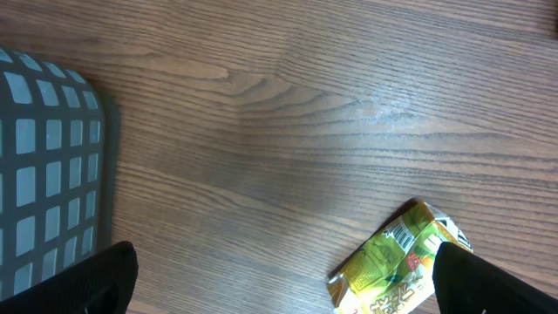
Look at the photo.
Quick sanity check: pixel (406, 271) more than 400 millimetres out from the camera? nope
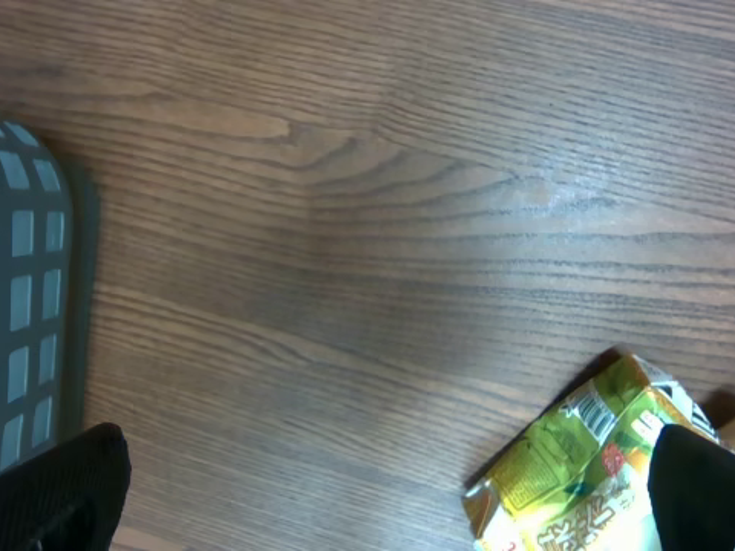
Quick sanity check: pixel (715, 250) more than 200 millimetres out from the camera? yep
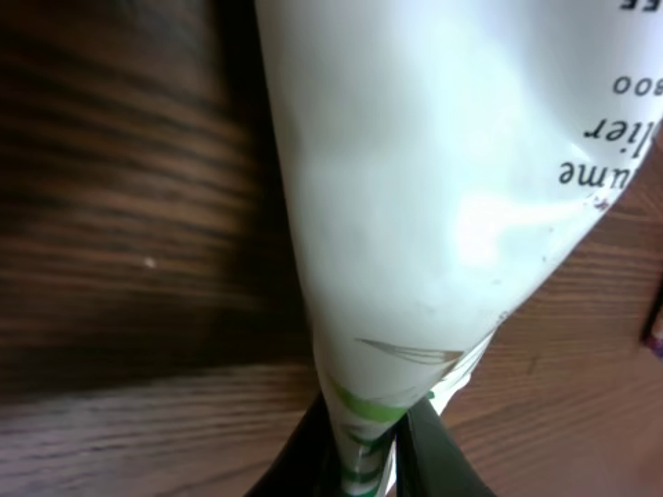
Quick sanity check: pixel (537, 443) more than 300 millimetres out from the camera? nope
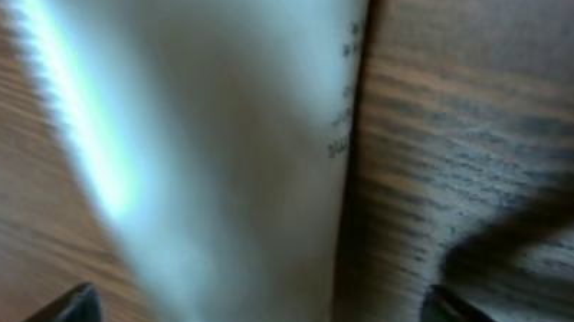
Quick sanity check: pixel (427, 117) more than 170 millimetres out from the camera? nope
